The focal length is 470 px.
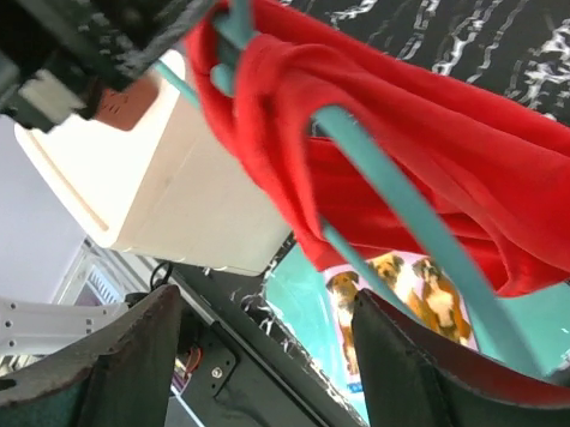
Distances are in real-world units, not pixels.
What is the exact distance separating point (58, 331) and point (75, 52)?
0.44m

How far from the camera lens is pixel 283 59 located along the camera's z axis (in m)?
0.16

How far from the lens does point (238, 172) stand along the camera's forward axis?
1.625 ft

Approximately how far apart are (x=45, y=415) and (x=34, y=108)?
0.06 m

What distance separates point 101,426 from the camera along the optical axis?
3.10 inches

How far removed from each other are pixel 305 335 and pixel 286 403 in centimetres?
8.9

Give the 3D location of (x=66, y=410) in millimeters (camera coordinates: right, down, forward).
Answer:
(-32, 29, 66)

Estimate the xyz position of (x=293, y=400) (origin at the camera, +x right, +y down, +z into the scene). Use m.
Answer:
(0.011, 0.233, 0.576)

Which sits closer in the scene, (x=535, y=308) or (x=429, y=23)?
(x=535, y=308)

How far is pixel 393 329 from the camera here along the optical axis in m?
0.10

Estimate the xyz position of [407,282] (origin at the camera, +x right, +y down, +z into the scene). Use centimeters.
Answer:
(13.8, 7.8, 53.2)

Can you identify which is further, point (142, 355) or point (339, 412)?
point (339, 412)

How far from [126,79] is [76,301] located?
2.743ft

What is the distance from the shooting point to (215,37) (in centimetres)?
17.4

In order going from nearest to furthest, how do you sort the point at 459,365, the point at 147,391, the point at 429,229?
the point at 459,365, the point at 147,391, the point at 429,229

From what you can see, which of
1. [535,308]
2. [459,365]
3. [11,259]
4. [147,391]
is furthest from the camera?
[11,259]

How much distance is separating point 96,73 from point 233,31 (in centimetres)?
8.3

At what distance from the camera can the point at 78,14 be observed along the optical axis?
8.8 cm

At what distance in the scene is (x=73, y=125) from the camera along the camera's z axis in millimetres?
529

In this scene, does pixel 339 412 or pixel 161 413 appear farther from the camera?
pixel 339 412

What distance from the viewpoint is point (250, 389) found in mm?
609

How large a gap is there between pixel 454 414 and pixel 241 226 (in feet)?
1.61

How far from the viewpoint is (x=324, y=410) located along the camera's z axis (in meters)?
0.56
